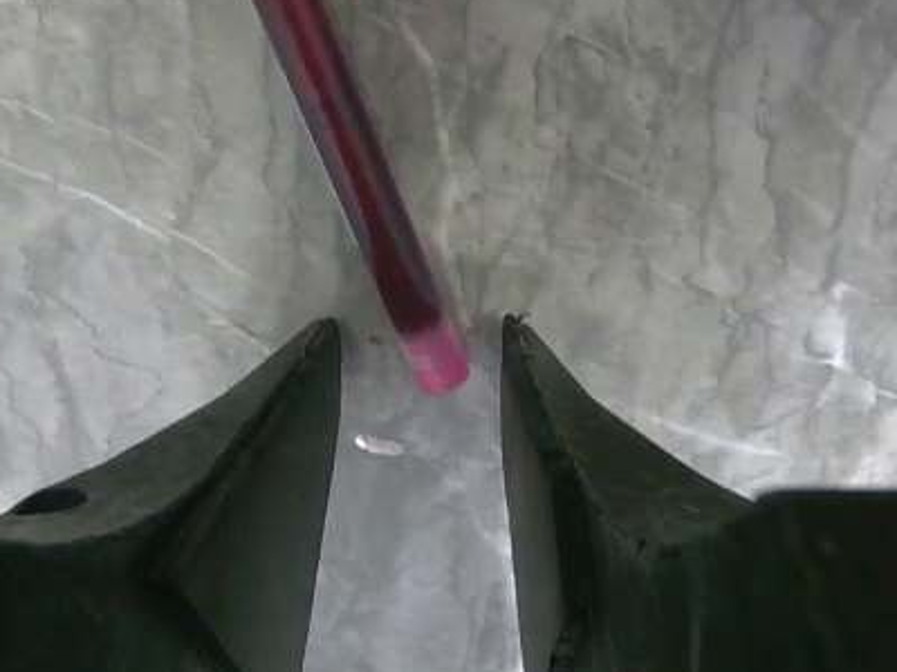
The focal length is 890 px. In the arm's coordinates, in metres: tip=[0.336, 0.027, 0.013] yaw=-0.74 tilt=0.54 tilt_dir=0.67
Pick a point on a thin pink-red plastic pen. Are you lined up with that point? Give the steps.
Thin pink-red plastic pen: at (301, 36)
Going straight down, the gripper lands at: (416, 342)
Error right in the picture ≈ -0.016 m
Error up in the picture ≈ 0.052 m
Picture right, in the arm's axes = (cos(yaw), sin(yaw)) = (cos(-0.74), sin(-0.74)) = (0.738, -0.674)
Picture up, in the arm's axes = (-sin(yaw), cos(yaw)) = (0.674, 0.738)
Move = error right × picture right + error up × picture up = -0.016 × (0.738, -0.674) + 0.052 × (0.674, 0.738) = (0.023, 0.049) m
Target = tip + move = (0.336, 0.027) + (0.023, 0.049) = (0.359, 0.076) m
Length of the move = √(0.023² + 0.049²) = 0.054 m
Lined up (within 0.02 m)? 0.054 ≥ 0.02, so no
